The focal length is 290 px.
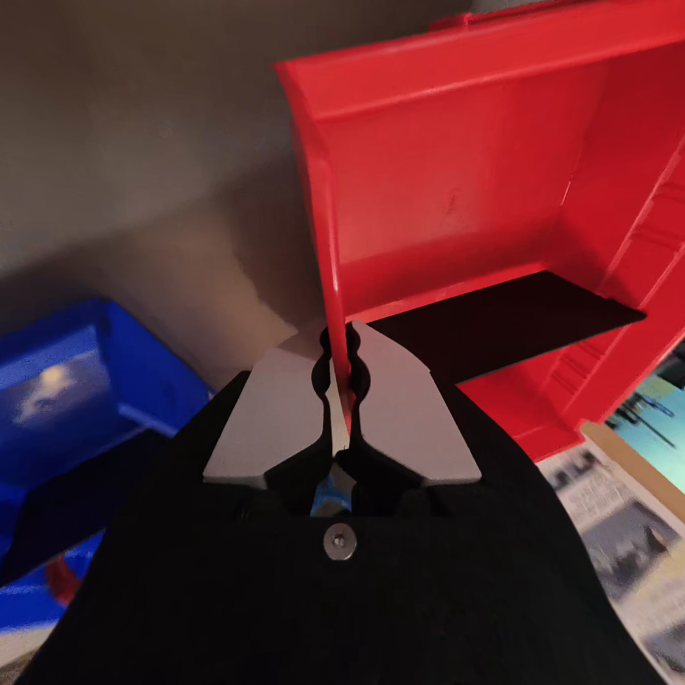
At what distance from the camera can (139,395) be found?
15.0 centimetres

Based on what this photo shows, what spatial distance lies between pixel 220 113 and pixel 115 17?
1.87 inches

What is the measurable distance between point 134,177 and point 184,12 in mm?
78

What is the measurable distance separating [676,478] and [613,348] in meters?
5.00

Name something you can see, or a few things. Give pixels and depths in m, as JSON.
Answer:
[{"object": "black divider", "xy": [500, 326], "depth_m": 0.196}, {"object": "blue bin", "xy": [74, 389], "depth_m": 0.222}]

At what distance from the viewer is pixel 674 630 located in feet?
1.10

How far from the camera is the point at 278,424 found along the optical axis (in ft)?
0.25

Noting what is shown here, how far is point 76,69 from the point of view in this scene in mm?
126

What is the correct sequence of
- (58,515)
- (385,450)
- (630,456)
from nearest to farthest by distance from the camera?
(385,450) < (58,515) < (630,456)

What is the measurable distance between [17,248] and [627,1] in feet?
0.93

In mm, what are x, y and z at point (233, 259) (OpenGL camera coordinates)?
(-81, 62, -213)

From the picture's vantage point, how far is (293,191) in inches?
7.90

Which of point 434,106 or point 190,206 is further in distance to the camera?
point 190,206

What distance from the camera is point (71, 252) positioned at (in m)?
0.17

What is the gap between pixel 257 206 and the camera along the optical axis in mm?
196

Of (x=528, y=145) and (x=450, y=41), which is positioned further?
(x=528, y=145)

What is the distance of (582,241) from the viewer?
205 mm

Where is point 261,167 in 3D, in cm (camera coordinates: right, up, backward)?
(-5.1, 11.1, -18.2)
